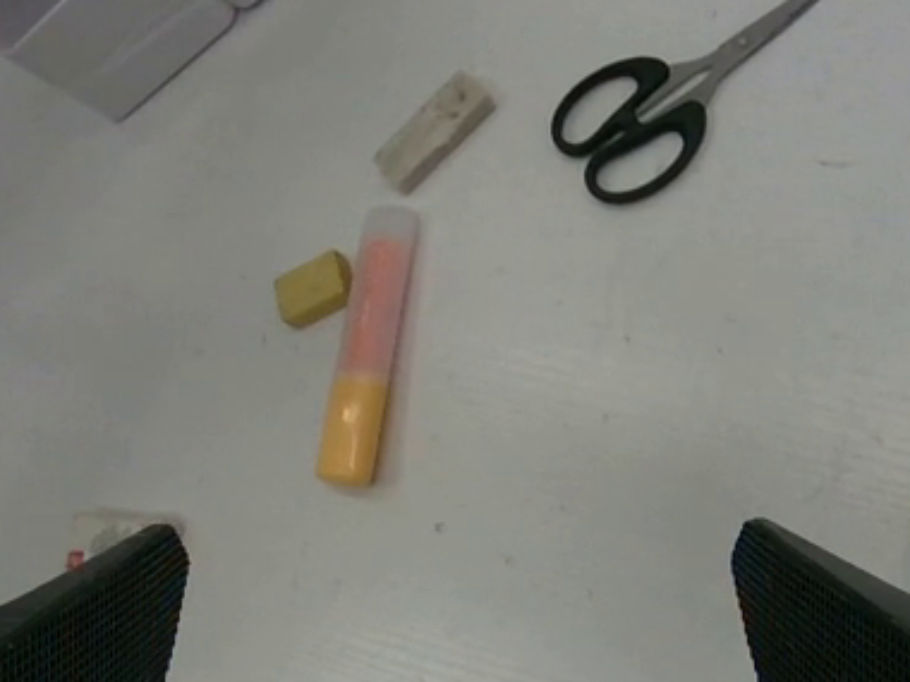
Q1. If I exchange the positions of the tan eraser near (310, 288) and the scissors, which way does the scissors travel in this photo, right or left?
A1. Left

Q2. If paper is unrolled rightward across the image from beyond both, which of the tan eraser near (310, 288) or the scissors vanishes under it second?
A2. The scissors

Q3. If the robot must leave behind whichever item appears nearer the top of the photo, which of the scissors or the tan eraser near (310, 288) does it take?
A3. The tan eraser

